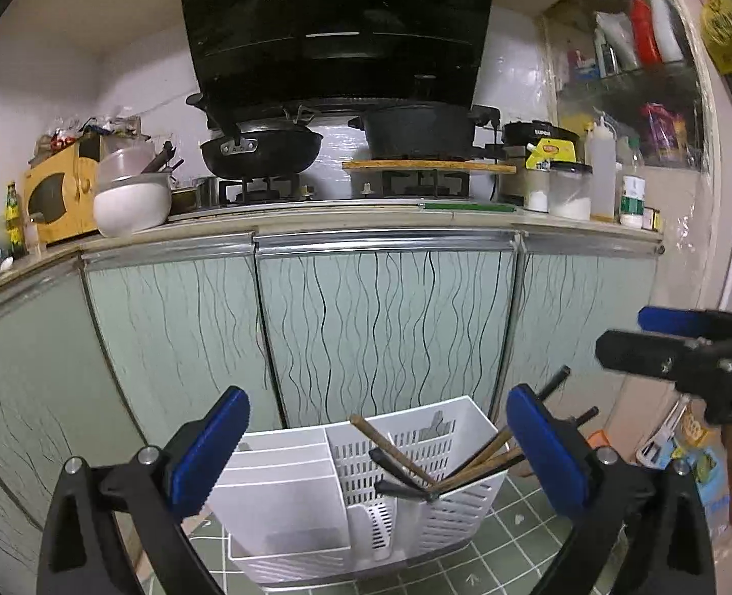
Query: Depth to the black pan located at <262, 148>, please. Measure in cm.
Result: 60.6 cm
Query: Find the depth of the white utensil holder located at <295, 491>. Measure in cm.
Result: 18.4 cm
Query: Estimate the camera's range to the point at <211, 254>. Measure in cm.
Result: 48.9 cm
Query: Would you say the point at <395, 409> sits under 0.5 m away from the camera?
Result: Nope
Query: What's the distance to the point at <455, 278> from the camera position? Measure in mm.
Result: 515 mm
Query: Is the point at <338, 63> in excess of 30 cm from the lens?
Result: Yep
